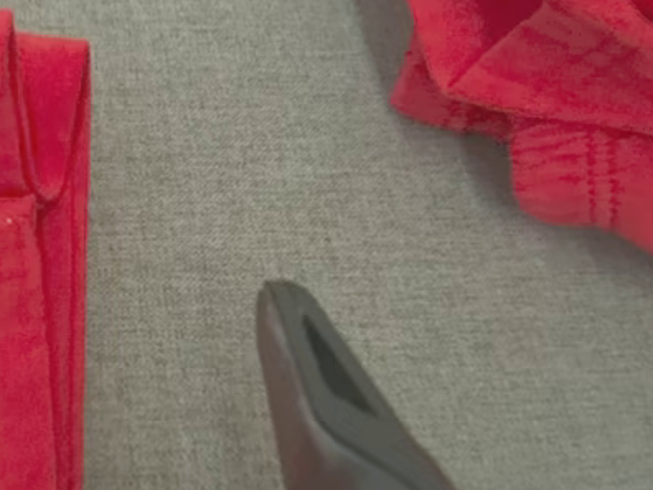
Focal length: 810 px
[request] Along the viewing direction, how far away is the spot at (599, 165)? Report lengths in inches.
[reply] Close to 6.7 inches.
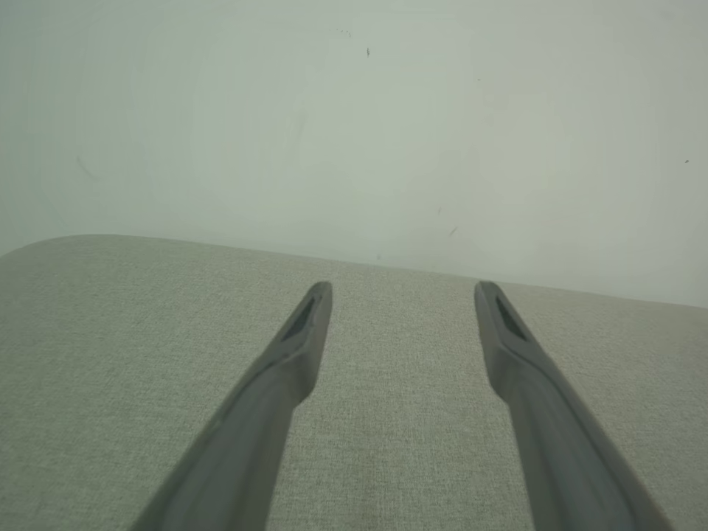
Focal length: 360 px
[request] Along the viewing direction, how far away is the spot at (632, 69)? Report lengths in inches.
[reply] Close to 18.6 inches.
